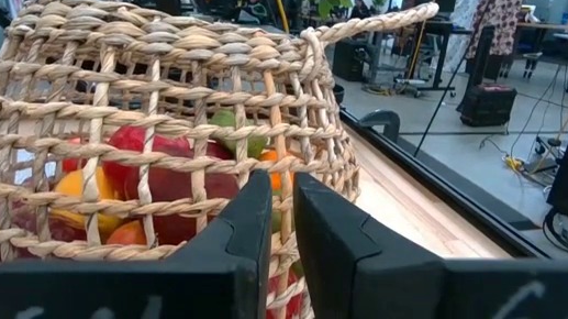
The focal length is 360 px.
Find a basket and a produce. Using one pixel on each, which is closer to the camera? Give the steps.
Basket: at (204, 67), depth ≈ 20.1 cm
Produce: at (129, 234), depth ≈ 17.4 cm
Comparison: 17.4 < 20.1
Closer: produce
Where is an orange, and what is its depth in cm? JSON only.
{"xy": [268, 155], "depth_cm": 20.9}
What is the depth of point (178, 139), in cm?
18.9
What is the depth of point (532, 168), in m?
2.834
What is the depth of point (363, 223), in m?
0.070
